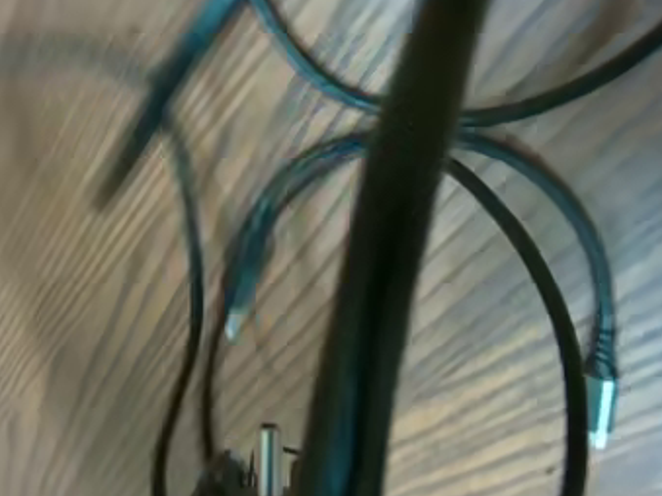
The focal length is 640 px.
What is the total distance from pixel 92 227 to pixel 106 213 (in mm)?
12

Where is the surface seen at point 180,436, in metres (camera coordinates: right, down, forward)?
(-0.074, 0.092, 0.303)

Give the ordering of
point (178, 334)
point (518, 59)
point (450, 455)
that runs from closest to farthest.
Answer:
point (518, 59)
point (450, 455)
point (178, 334)

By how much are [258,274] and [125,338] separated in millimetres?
88

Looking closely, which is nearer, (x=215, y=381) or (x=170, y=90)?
(x=170, y=90)

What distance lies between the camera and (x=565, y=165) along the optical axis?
0.185 metres

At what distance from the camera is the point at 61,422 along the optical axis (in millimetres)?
341

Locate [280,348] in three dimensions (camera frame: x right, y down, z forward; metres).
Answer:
(-0.021, 0.041, 0.255)

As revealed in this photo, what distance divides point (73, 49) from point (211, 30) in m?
0.063

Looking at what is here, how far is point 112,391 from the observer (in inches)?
12.22

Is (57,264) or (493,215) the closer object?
(493,215)

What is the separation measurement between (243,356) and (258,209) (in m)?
0.069

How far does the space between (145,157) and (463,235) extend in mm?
124

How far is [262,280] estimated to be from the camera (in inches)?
9.61

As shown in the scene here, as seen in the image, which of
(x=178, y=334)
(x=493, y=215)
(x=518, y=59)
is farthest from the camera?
(x=178, y=334)

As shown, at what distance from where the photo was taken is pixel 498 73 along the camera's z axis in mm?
181

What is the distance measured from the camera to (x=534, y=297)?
205mm

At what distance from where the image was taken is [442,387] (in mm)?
232

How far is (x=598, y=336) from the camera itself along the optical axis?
7.94 inches

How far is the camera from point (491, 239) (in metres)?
0.202

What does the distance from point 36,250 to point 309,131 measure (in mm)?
159

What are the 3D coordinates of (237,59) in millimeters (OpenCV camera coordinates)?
(-32, -63, 210)
